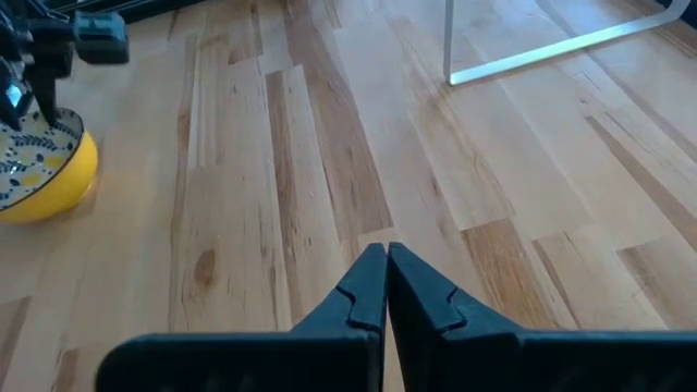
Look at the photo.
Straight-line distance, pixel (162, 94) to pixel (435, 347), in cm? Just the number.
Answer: 45.8
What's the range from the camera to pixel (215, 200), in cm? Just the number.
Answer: 31.6
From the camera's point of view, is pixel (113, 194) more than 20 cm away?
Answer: yep
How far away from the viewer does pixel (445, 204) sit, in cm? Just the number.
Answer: 27.4
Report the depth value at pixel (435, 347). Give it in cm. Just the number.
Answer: 6.2
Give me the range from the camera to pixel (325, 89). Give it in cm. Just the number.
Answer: 37.2
